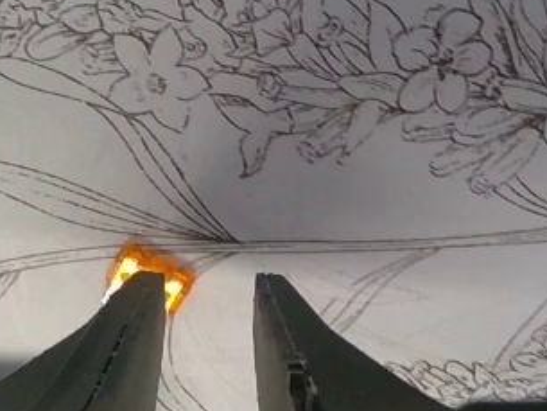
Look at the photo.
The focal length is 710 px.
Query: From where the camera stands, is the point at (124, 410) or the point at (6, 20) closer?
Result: Comparing the point at (124, 410) and the point at (6, 20), the smaller distance from the camera belongs to the point at (124, 410).
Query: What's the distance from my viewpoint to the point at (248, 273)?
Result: From the viewpoint of this photo, the point at (248, 273) is 16.8 cm away.
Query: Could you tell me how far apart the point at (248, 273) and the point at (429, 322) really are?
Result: In the real scene, the point at (248, 273) and the point at (429, 322) are separated by 4.6 cm, point to point.
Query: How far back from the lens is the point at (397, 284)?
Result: The z-distance from the camera to the point at (397, 284) is 17.1 cm.
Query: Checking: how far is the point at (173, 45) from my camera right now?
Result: The point at (173, 45) appears at a camera distance of 15.1 cm.
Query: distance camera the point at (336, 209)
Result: The z-distance from the camera to the point at (336, 209) is 16.4 cm.
